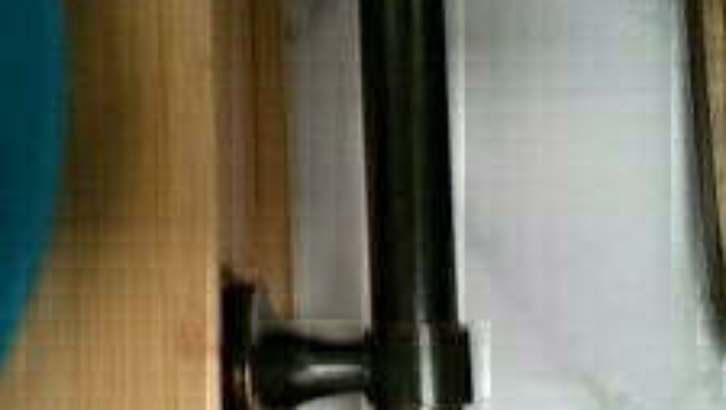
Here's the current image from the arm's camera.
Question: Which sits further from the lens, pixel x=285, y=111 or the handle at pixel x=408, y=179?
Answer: Pixel x=285, y=111.

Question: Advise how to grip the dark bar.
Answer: Close the fingers around its straight section.

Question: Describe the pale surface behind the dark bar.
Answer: It is a smooth, whitish-grey surface with faint marble-like veins.

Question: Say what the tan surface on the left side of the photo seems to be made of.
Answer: Light wood

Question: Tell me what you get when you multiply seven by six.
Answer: Seven multiplied by six is forty-two.

